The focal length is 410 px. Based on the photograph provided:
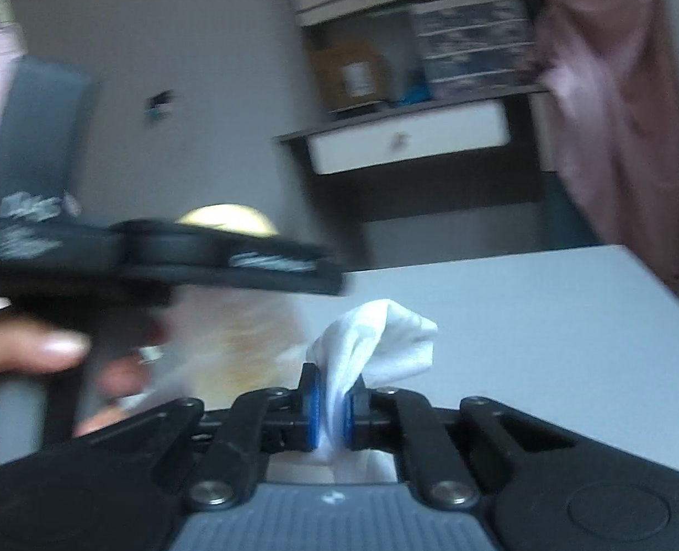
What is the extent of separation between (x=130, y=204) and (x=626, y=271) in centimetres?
257.2

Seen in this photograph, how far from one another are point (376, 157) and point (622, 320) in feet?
3.473

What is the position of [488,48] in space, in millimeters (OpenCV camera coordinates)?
(528, -806, 1226)

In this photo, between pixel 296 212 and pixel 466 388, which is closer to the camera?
pixel 466 388

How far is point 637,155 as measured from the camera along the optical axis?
830 millimetres

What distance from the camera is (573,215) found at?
1025 mm

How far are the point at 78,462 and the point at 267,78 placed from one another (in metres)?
1.998

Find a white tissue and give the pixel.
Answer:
(382, 340)

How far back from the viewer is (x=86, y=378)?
0.134 m

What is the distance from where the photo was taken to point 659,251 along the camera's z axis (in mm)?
880

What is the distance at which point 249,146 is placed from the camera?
1935 mm

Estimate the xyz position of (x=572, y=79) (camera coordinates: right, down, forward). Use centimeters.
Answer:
(62.7, -52.9, 88.5)

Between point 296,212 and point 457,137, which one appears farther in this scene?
point 296,212

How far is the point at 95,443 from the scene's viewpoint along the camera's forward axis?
62 mm

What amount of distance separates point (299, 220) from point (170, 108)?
1233 millimetres

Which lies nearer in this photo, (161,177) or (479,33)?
(479,33)

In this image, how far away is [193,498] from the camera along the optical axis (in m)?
0.052

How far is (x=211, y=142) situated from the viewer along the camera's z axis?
198.5cm
